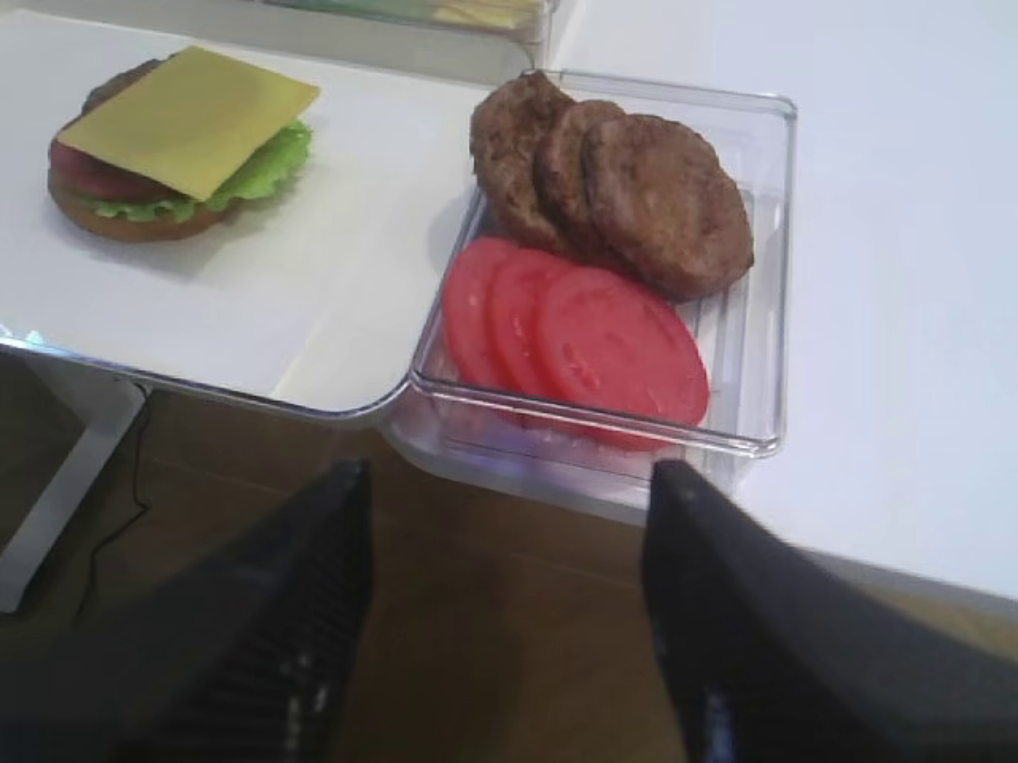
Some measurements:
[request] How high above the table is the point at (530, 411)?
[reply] Its height is 4.4 cm.
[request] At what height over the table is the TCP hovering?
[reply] The tips are 16.3 cm up.
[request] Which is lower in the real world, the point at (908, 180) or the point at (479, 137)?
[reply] It's the point at (908, 180).
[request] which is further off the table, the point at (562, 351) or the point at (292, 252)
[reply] The point at (562, 351) is higher.
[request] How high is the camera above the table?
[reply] The camera is at 27.7 cm.
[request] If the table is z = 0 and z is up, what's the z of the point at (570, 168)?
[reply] Its height is 5.2 cm.
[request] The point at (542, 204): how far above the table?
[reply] Its height is 4.2 cm.
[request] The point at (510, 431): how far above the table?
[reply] It's 2.1 cm up.
